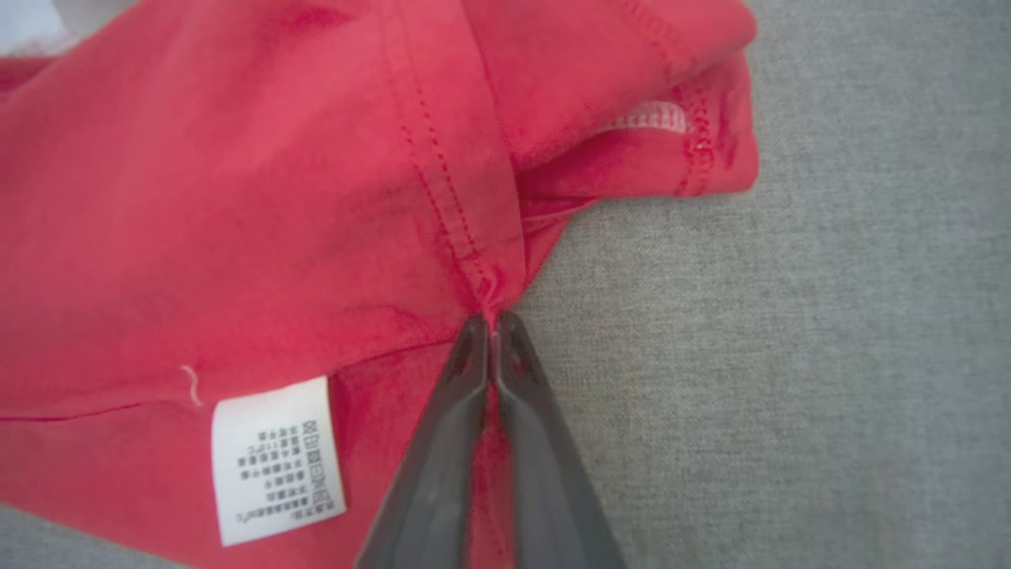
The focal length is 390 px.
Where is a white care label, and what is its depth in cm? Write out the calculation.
Position in the image: (276, 458)
Edges: (263, 394), (285, 532)
Apparent size = √((285 − 263)² + (532 − 394)²) = 140 px
True size ≈ 3.4 cm
Depth = focal length × true size / apparent size = 390 × 3.4 / 140 = 9.5 cm
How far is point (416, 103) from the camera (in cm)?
7.7
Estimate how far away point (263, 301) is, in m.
0.098
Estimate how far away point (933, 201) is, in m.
0.098
